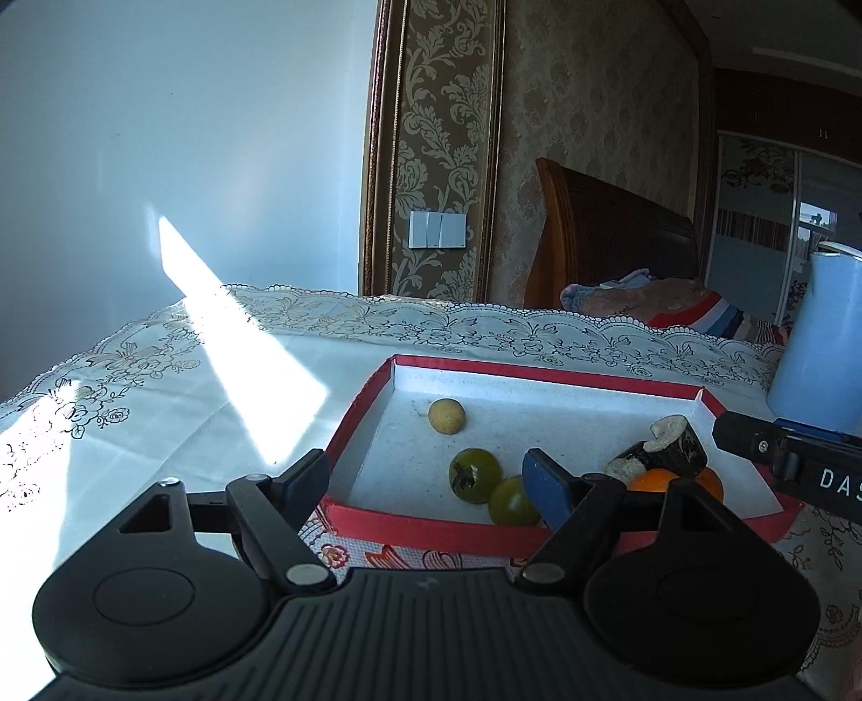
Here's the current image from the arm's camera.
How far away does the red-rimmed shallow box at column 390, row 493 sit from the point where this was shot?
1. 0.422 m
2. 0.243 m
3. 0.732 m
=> 2.
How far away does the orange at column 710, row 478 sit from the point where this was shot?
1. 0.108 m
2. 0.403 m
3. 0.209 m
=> 3.
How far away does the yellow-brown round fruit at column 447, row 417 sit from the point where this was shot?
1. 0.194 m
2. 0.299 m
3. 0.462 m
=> 2.
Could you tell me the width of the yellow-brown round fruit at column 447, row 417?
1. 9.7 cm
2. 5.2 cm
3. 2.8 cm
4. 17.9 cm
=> 3.
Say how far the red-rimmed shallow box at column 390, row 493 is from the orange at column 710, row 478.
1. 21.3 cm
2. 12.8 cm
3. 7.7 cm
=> 1.
